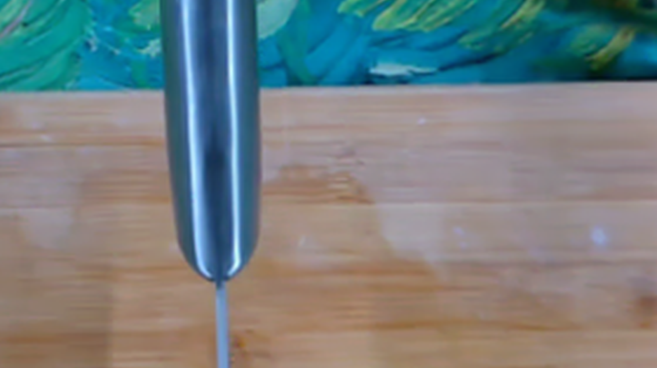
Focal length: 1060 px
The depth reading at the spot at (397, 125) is thirty-four centimetres.
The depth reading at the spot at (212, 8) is seventeen centimetres.
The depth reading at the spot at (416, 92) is thirty-four centimetres.
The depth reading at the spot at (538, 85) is thirty-four centimetres.
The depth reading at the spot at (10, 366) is thirty-four centimetres.
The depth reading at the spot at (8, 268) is thirty-four centimetres.
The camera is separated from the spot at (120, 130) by thirty-four centimetres.
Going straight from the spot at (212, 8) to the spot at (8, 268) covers twenty centimetres.
